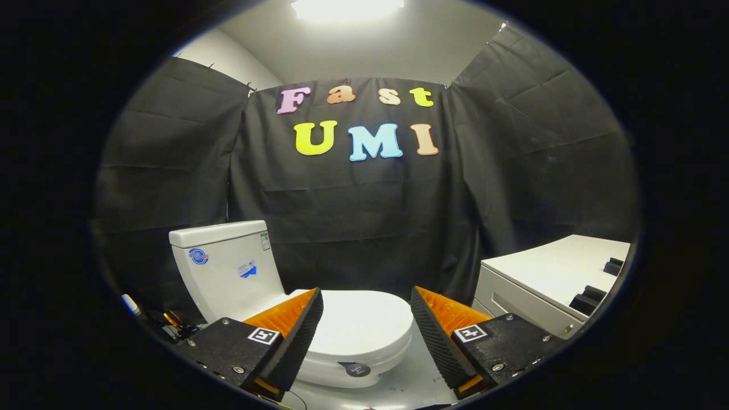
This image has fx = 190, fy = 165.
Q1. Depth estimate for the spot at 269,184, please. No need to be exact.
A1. ~114cm.

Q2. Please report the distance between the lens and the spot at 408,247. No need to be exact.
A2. ~120cm.

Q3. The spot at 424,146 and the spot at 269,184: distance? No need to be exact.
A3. ~115cm.

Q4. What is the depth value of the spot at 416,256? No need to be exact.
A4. ~120cm.

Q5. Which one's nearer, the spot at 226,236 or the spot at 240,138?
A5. The spot at 226,236.

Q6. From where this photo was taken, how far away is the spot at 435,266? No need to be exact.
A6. ~122cm.

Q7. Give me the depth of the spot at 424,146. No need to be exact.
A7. ~126cm.

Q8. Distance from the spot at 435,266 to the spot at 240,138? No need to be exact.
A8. ~187cm.

